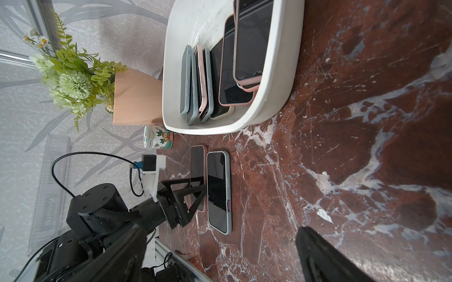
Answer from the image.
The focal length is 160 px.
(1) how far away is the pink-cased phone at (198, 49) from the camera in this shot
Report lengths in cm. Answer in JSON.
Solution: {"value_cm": 36.2}
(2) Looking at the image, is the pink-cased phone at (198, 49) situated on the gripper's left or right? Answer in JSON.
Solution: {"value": "left"}
